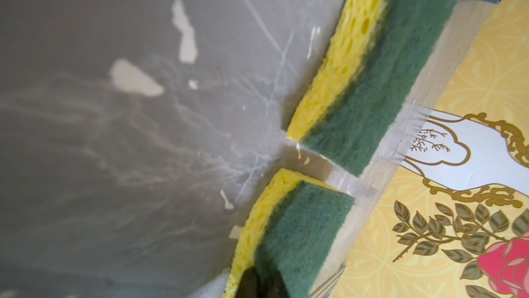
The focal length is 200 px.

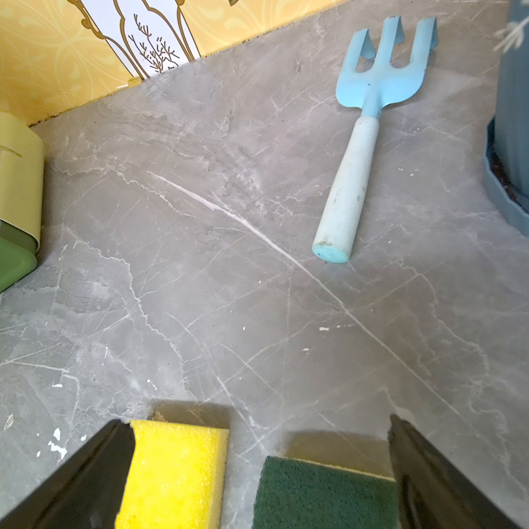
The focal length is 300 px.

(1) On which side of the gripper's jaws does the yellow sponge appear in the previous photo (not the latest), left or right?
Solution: Right
